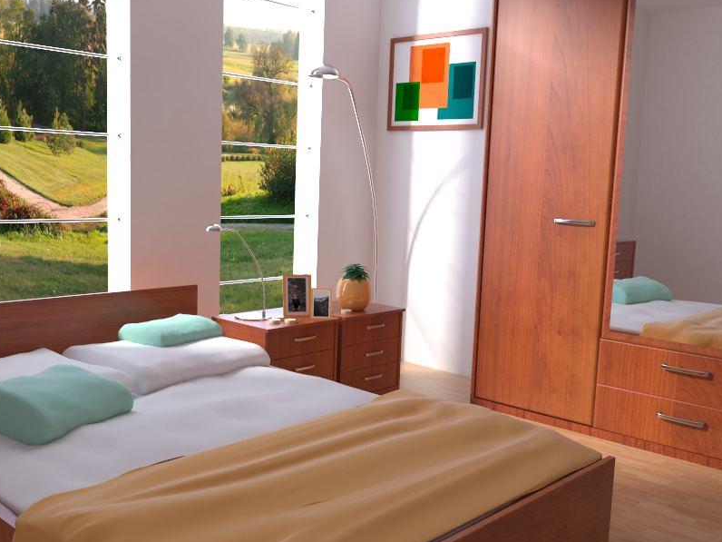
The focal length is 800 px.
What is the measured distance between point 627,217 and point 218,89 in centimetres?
196

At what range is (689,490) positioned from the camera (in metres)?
2.88

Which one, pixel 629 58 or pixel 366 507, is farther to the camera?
pixel 629 58

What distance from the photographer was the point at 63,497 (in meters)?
1.78

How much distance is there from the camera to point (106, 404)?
94.2 inches

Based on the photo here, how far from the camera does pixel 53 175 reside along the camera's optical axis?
5.39 m

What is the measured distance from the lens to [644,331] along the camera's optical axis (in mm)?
3270

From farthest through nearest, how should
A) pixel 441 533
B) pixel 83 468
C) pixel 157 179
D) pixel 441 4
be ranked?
pixel 441 4 → pixel 157 179 → pixel 83 468 → pixel 441 533

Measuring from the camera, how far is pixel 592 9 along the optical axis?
334cm

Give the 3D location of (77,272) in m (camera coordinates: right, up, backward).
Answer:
(-1.98, -0.01, -5.57)

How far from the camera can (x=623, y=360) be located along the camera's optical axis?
3.35 m

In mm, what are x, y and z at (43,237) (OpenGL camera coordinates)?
(-2155, 228, -5390)

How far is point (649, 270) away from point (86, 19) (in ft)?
13.4

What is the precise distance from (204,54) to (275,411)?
6.45 ft

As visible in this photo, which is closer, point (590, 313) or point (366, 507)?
point (366, 507)

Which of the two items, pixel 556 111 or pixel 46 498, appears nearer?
pixel 46 498

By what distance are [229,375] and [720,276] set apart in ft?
6.16

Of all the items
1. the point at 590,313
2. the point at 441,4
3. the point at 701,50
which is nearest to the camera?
the point at 701,50

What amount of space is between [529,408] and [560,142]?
3.89ft

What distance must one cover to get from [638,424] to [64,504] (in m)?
2.39

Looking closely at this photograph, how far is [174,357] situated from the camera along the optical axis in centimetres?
291

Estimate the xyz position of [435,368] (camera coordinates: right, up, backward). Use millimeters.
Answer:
(423, -550, -4561)

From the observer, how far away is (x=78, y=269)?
18.3 ft
